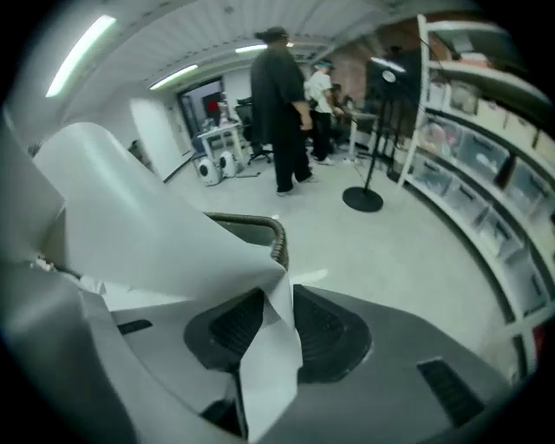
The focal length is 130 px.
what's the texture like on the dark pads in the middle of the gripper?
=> they have a ridged texture with lots of fine lines.
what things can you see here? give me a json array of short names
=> ["people", "shelving unit", "storage bins", "black stand", "ceiling lights", "table", "gripper"]
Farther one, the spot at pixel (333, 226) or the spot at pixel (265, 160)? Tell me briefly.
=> Farther: the spot at pixel (265, 160)
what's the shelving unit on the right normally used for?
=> it's normally used for storing and organizing things.
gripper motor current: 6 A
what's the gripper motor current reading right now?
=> the gripper motor current is 6 A.
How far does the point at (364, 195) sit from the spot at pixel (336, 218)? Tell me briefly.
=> roughly 18.0 inches
